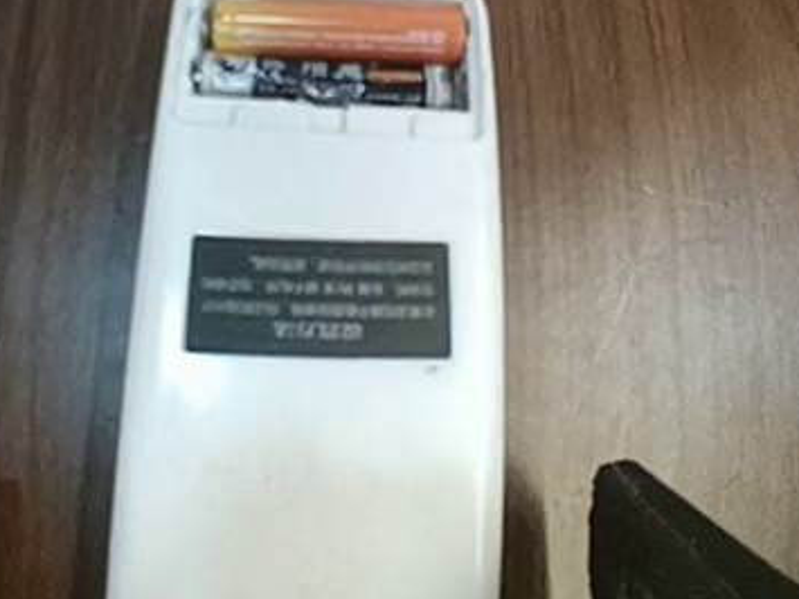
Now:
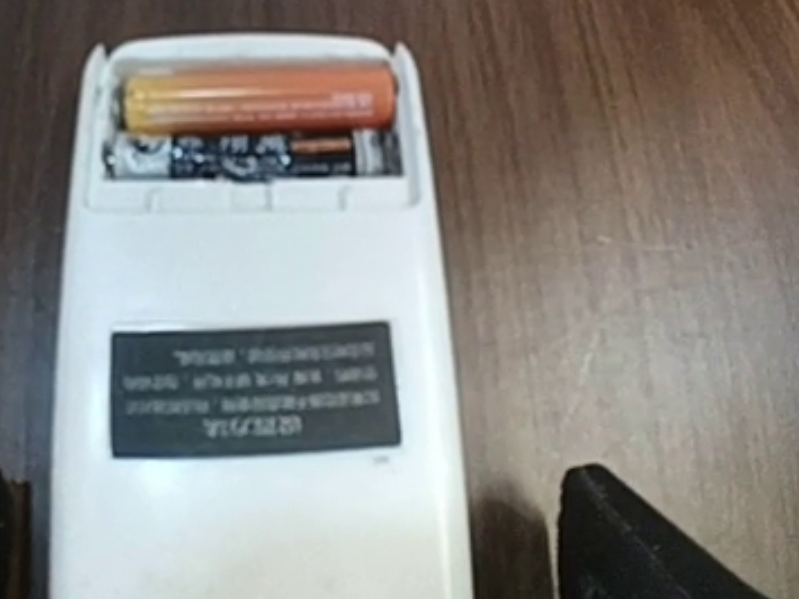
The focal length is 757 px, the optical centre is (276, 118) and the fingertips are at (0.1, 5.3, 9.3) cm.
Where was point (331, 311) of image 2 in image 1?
[396, 230]
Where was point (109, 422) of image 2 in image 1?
[185, 317]
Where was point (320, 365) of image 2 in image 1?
[383, 279]
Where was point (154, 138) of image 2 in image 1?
[239, 59]
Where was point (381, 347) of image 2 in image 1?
[439, 267]
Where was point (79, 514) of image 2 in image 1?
[151, 401]
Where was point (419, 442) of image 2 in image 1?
[467, 356]
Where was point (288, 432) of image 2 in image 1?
[350, 337]
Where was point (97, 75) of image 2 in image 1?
out of view
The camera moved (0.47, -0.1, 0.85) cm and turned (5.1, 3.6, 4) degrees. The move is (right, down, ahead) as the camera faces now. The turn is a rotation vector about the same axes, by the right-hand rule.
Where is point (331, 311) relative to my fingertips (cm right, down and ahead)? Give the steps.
Match in image 1: (396, 230)
Lens distortion: small
With the camera's turn undone = (396, 230) rotated by (-5.1, -3.6, -4) degrees = (359, 292)
Parallax in x = 359 - 331 = 28 px
Pixels from centre = 359 - 276 = 83 px
Depth = (focal length * move right - pixels from centre * move ahead) / parallax = (757 * 0.47 - 83 * 0.85) / 28 = (355.79 - 70.55) / 28 = 285.24 / 28 = 10.2 cm
Right of the camera = (x - centre x) * depth / focal length = (331 - 276) * 10.2 / 757 = 0.7 cm
Down from the camera = (y - centre y) * depth / focal length = (311 - 118) * 10.2 / 757 = 2.6 cm
Offset = (right, down, depth) - fingertips = (0.7, 2.6, 10.2) - (0.1, 5.3, 9.3) = (0.6, -2.7, 0.9) cm
Would closing now pinch that exact spot? no
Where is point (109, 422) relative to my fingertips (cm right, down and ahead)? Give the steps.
Match in image 1: (185, 317)
Lens distortion: too large to triangulate
Depth ≈ 8.9 cm
Right of the camera ≈ -2.1 cm
Down from the camera ≈ 3.8 cm
Offset = (right, down, depth) - fingertips = (-2.1, 3.8, 8.9) - (0.1, 5.3, 9.3) = (-2.2, -1.5, -0.4) cm
Would closing now pinch that exact spot? maybe
